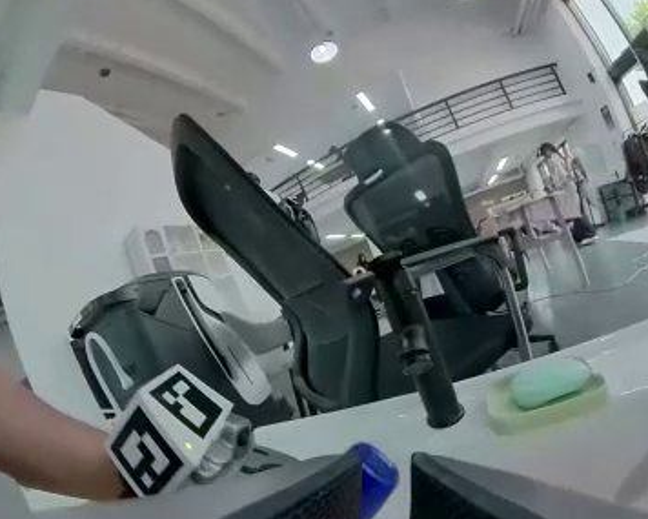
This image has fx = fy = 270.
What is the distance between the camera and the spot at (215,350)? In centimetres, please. Looks like 129.0 centimetres.
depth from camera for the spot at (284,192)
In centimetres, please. I'd estimate 688.1 centimetres.
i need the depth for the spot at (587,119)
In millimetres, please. Its depth is about 3472 millimetres.
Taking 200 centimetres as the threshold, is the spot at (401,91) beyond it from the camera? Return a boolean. True
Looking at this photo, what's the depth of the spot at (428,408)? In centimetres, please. The spot at (428,408) sits about 24.9 centimetres away.
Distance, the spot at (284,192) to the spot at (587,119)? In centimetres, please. I'd say 647.4 centimetres.
